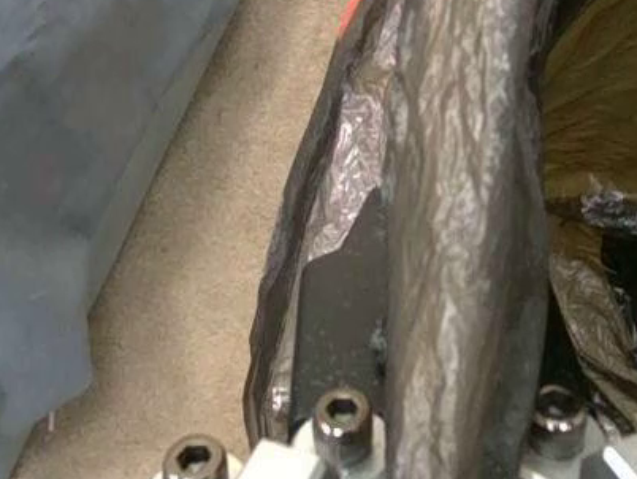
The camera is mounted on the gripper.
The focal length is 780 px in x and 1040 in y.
Q: From where the camera sits, does the surface at column 148, row 37 lie nearer than the surface at column 2, row 81? (yes/no)
A: No
Q: I'd like the distance from the camera to the surface at column 16, row 178. (in cm)
A: Depth: 48.4 cm.
Q: Guess how far the surface at column 232, row 357 is from the lens. (in cm)
A: 66.2 cm.
Q: Tell me the distance between the camera and the surface at column 130, row 297. (in cm)
A: Estimated at 71.5 cm.
Q: distance camera the surface at column 227, row 205
(in cm)
A: I'd say 74.8 cm.
